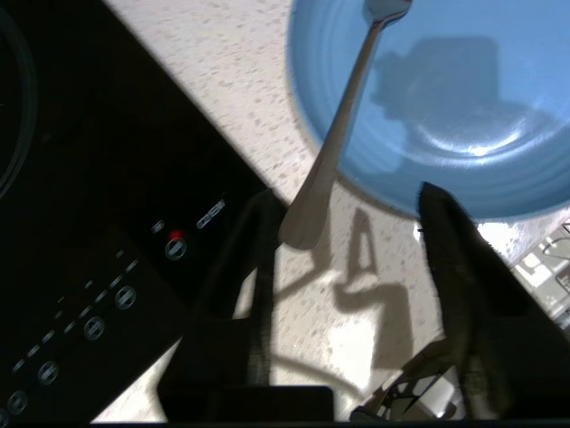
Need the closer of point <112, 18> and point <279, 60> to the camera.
point <279, 60>
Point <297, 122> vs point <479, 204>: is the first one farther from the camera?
yes
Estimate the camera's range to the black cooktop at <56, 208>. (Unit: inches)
11.0 inches
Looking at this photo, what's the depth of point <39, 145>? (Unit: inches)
11.3 inches
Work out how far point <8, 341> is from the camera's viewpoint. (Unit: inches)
10.7 inches
